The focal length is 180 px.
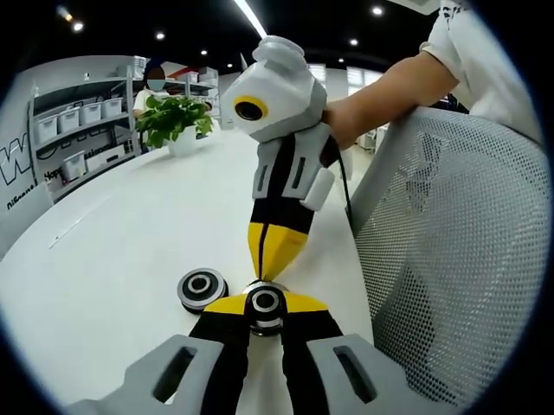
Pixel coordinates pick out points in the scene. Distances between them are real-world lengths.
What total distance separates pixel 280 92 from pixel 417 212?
0.171 m

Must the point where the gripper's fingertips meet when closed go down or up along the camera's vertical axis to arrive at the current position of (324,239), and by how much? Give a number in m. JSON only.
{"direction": "up", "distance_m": 0.024}

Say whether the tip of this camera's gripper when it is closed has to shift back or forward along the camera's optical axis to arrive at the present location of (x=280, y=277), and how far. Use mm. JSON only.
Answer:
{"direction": "forward", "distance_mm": 50}

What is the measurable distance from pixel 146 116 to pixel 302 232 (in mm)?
830

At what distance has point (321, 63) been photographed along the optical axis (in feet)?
13.406

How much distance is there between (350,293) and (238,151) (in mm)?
628

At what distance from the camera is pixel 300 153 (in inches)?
5.42

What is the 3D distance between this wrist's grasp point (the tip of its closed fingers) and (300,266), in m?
0.064

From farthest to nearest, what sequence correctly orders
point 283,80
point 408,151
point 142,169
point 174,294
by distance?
point 142,169 > point 408,151 > point 174,294 > point 283,80

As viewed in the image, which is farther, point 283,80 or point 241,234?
point 241,234

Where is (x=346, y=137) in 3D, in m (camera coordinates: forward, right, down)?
(0.187, 0.084, -0.084)

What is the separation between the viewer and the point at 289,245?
0.434 ft

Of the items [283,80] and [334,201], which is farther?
[334,201]

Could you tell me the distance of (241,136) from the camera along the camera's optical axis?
3.677ft

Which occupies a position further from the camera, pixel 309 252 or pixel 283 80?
pixel 309 252

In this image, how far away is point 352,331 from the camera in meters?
0.109

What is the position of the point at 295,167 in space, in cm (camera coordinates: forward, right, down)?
(13.9, 1.7, -3.4)

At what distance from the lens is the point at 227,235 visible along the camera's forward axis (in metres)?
0.222

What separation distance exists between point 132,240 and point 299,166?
0.251 metres

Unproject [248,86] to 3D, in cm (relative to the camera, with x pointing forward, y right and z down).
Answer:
(10.8, -1.8, -8.9)

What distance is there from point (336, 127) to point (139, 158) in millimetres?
1150

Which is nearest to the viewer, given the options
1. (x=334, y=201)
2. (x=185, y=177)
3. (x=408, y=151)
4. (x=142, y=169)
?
(x=408, y=151)

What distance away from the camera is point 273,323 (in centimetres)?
11.1

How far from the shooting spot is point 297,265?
17.6 centimetres

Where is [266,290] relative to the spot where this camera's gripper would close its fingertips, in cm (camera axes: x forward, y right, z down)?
(1.4, -0.9, 0.2)

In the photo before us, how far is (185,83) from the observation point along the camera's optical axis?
8.482 feet

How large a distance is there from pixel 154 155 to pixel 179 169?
590 millimetres
